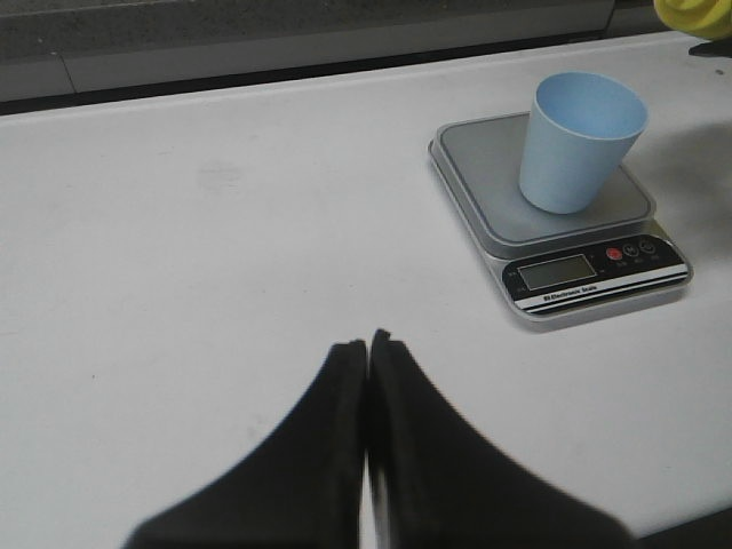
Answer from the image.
Question: For my lab report, what is the width of the cup? [mm] Format: JSON
Answer: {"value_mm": 70}

Question: depth from camera for the cup
[mm] Format: JSON
Answer: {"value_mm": 366}

